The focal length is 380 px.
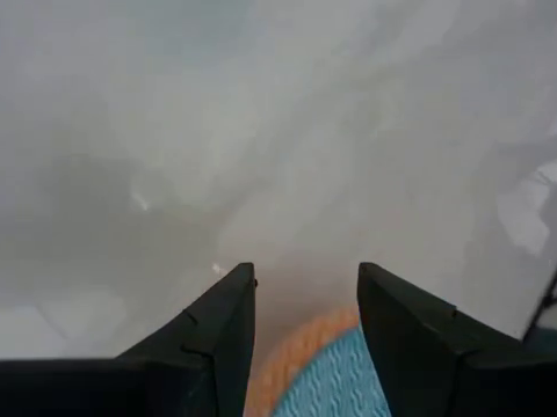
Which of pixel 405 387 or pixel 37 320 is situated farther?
pixel 37 320

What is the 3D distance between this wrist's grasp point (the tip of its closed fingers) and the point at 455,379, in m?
0.055

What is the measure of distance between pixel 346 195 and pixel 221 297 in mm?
151

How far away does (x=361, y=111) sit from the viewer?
0.221 m

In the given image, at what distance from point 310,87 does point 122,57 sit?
95 millimetres

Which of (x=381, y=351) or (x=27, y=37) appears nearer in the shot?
(x=381, y=351)

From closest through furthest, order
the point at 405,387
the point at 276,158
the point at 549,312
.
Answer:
the point at 405,387 < the point at 276,158 < the point at 549,312

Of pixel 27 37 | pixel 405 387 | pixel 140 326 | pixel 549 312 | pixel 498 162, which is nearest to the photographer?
pixel 405 387

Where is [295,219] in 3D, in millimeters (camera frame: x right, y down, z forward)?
(9, 6, 205)

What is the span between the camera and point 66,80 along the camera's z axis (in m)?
0.154

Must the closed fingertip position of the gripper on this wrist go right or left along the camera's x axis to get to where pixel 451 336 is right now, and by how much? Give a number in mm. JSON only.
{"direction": "right", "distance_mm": 19}

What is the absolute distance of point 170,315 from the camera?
0.178 m

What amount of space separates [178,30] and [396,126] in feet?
0.450

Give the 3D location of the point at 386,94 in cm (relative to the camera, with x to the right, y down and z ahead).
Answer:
(6.6, -7.0, 22.9)

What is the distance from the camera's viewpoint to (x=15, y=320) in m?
0.151

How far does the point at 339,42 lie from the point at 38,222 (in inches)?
6.91

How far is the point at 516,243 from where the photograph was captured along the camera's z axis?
296 mm

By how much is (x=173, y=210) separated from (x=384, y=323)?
121mm

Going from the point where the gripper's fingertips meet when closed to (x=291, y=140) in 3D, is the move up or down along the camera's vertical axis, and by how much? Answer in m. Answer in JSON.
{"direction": "up", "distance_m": 0.056}

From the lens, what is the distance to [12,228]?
14.8 cm

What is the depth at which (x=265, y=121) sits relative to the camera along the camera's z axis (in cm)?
19.4

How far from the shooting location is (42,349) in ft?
0.510

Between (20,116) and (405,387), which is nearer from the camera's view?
(405,387)

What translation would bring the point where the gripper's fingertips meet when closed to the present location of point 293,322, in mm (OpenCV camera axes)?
(-2, 44, 99)

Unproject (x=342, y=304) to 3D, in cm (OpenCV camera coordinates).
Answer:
(3.8, 5.7, 22.3)

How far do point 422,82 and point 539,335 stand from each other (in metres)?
0.243

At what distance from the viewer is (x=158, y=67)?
0.556 feet
